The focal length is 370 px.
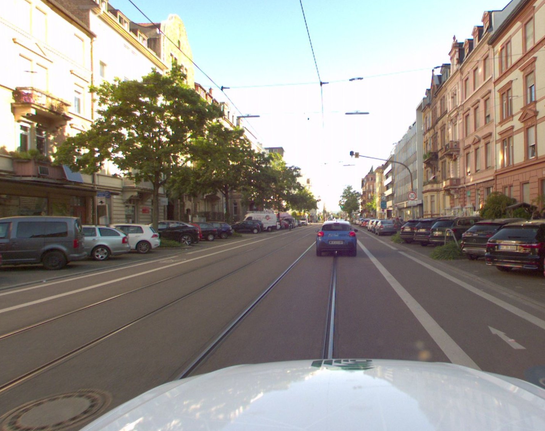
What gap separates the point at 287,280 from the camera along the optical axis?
31.0ft

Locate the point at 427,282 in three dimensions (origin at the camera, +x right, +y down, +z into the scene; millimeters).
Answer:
(3822, 1622, 8574)

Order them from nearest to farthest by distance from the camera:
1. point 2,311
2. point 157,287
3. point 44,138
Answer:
point 2,311 < point 157,287 < point 44,138

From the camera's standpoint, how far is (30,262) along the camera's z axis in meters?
13.9

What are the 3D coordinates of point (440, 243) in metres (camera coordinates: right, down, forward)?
(7.99, 1.31, 16.48)

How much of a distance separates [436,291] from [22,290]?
32.4 feet

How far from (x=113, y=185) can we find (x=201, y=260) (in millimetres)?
18339

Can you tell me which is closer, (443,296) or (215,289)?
(443,296)

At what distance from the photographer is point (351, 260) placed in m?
13.7

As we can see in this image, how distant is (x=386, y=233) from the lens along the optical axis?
3311 cm

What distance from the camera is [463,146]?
3427cm

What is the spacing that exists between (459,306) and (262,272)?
6.06 m

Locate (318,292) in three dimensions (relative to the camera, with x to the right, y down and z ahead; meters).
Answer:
(1.03, 1.59, 7.72)

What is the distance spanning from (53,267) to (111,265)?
6.21ft

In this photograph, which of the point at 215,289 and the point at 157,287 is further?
the point at 157,287

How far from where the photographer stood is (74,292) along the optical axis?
9468 mm

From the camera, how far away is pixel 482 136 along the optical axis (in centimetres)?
2907

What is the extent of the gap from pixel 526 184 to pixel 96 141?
25979 mm

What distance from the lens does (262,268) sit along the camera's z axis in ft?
39.0

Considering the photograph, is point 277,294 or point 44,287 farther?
point 44,287

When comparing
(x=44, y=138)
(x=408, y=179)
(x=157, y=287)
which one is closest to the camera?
(x=157, y=287)

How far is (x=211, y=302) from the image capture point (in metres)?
7.30

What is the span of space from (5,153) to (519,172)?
3073 cm
